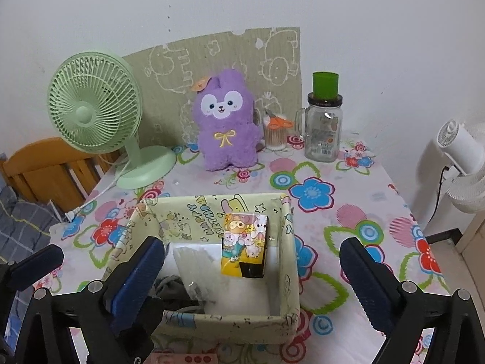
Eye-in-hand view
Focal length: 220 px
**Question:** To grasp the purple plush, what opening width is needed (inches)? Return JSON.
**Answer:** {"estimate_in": 4.7}

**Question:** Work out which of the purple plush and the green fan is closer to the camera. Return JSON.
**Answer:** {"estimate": "green fan"}

